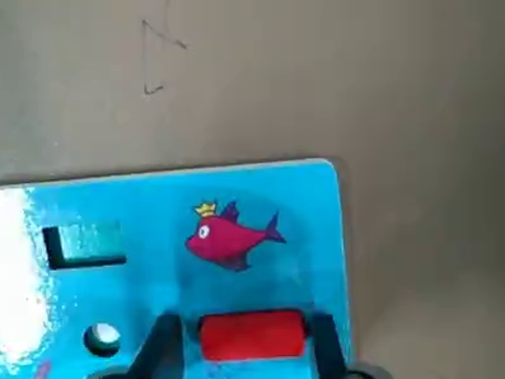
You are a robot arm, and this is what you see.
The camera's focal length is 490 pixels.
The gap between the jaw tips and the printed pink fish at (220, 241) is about 3.1 cm.
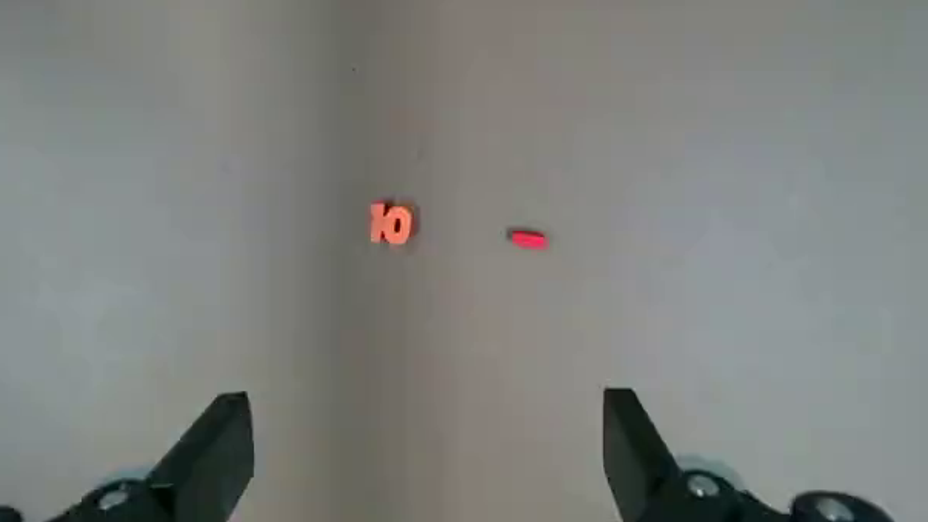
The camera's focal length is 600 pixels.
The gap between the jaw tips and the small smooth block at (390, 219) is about 42.8 cm.
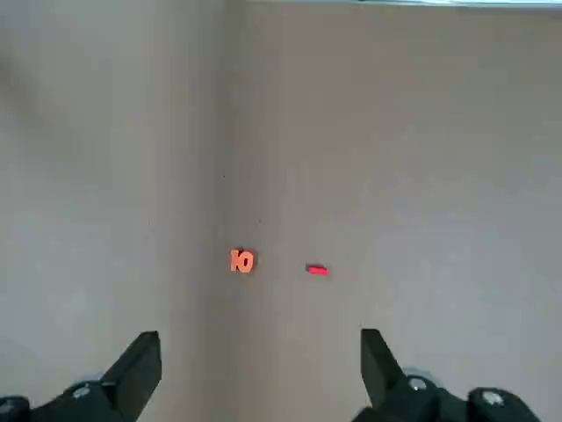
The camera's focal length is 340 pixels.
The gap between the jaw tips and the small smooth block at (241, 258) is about 44.7 cm.
